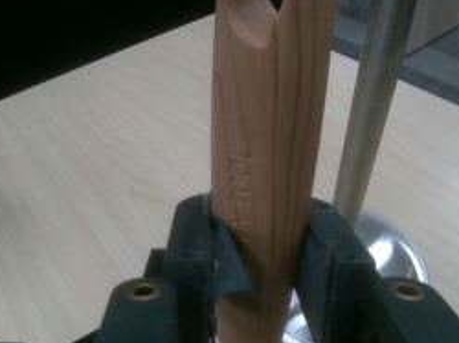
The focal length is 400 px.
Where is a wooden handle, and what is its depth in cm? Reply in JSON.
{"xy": [272, 44], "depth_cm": 6.9}
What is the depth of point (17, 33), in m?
0.774
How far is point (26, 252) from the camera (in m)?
0.363
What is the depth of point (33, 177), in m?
0.429
